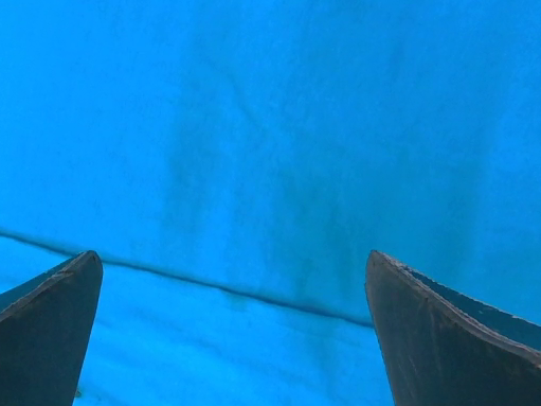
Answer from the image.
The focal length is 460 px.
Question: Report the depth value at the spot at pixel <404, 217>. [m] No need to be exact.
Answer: 0.22 m.

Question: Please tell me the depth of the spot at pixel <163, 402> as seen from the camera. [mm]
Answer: 252 mm.

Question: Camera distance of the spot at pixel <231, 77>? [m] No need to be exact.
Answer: 0.23 m.

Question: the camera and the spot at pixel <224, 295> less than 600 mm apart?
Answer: Yes.

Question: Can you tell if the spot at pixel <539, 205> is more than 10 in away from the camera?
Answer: No.

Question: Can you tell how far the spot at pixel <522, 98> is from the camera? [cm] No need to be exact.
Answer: 20 cm.

